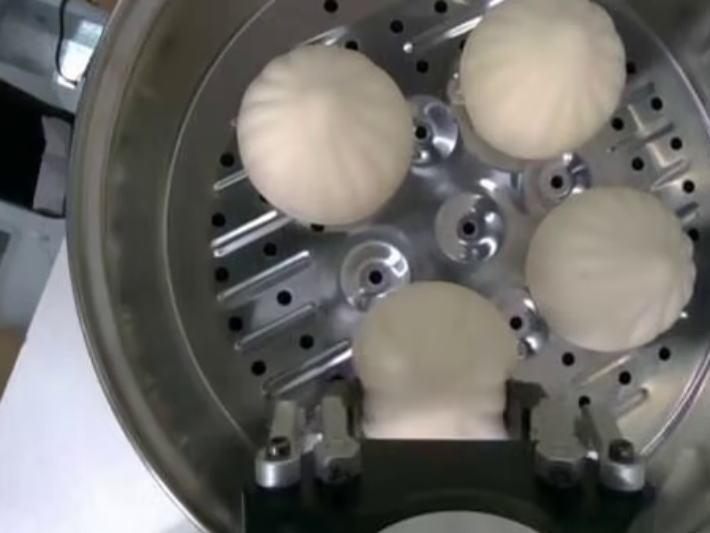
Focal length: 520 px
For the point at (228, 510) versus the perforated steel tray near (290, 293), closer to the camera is the point at (228, 510).
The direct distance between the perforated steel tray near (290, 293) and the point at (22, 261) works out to 0.82 meters.
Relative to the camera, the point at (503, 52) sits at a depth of 0.21 meters.
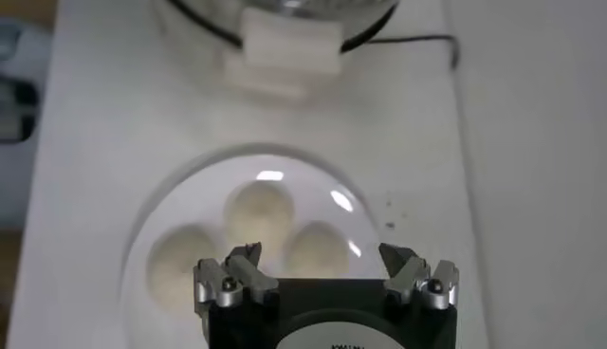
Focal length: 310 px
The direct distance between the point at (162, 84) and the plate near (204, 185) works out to 0.14 meters.
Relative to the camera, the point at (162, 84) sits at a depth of 0.39 meters.
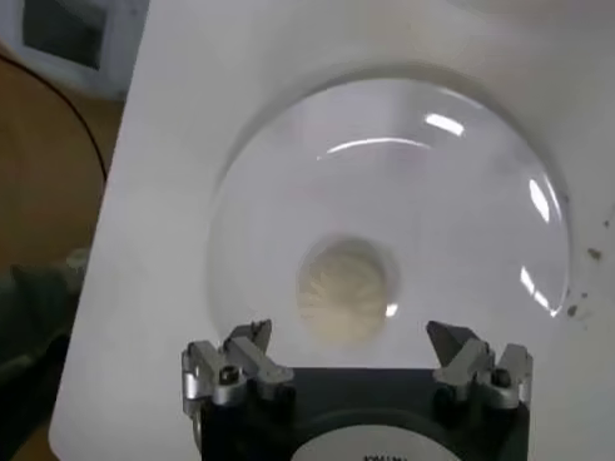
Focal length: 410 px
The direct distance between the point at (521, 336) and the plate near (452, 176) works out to 0.16 meters.
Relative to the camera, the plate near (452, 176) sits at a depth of 0.35 meters.
